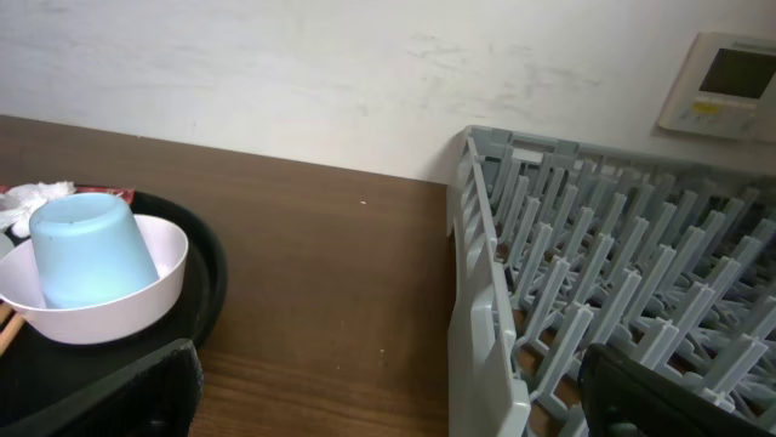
If the white bowl near (98,323) is moved to line up with the still gripper, must that move be to the right? Return a boolean.
=> true
Going sideways, which direction moves the gripper away from the black tray near (50,369): right or left?
=> right
In this view, are the fingertips located to the left of the cup? Return a boolean.
=> false
Gripper should approach the black tray near (50,369). Up or down in the image?
=> down
Compared with the cup, is the black tray near (50,369) down or up in the picture?
=> down
